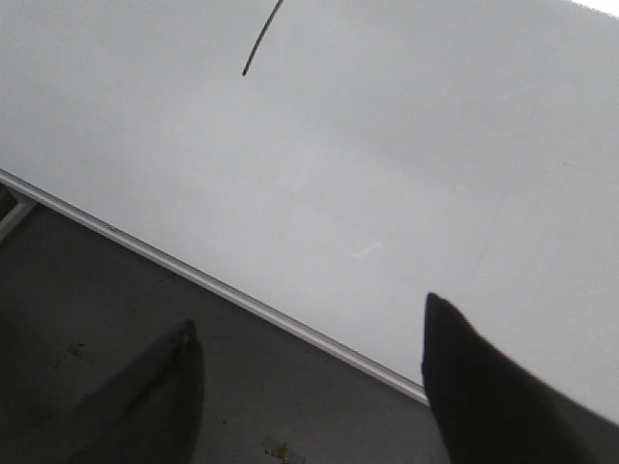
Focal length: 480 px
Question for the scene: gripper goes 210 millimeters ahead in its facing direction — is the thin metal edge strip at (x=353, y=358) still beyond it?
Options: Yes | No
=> Yes
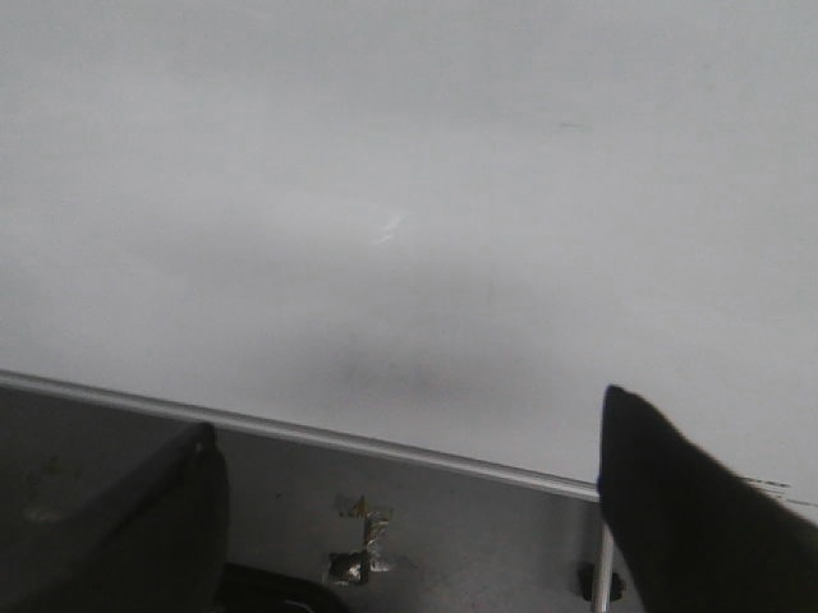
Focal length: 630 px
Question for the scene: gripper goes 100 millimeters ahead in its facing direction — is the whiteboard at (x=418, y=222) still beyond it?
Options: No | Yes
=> Yes
